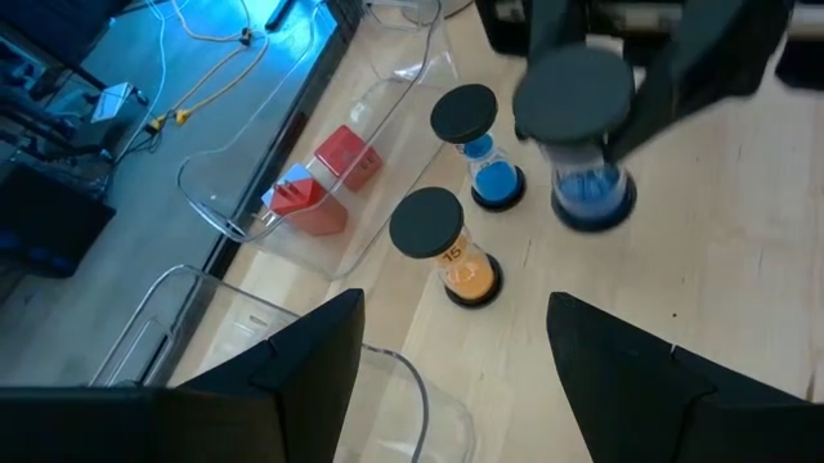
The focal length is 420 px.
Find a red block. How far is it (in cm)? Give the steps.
Position in the image: (339, 152)
Edges: (333, 173), (363, 143)
Apparent size = sqrt((363 - 333)**2 + (173 - 143)**2) = 42 px
Physical size ~ 4.2 cm
Depth = focal length * physical size / apparent size = 420 * 4.2 / 42 = 42.0 cm
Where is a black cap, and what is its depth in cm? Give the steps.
Position in the image: (428, 216)
Edges: (400, 250), (453, 196)
Apparent size = sqrt((453 - 400)**2 + (250 - 196)**2) = 76 px
Physical size ~ 4.5 cm
Depth = focal length * physical size / apparent size = 420 * 4.5 / 76 = 24.9 cm
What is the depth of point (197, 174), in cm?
40.1
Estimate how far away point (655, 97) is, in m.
0.16
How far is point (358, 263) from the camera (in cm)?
38.4
